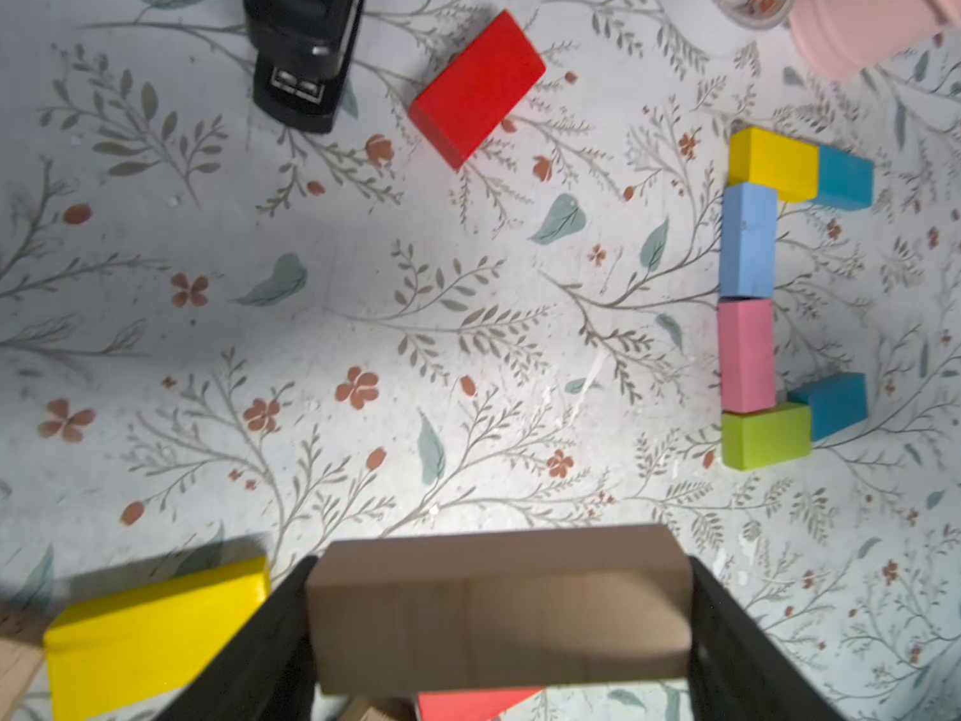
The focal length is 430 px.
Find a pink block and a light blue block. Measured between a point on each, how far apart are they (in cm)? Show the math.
Pink block: at (746, 354), depth ≈ 24.4 cm
Light blue block: at (748, 239), depth ≈ 24.3 cm
Gap across the image ≈ 6.1 cm
Depth gap = 24.4 - 24.3 = 0.1 cm
Distance = √(gap across the image² + depth gap²) = √(6.1² + 0.1²) = 6.1 cm
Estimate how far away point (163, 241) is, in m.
0.15
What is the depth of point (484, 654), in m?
0.08
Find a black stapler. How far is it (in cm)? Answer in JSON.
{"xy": [306, 35], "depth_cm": 12.7}
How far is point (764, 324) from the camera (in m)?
0.25
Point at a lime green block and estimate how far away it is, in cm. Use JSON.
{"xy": [764, 437], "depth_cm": 25.1}
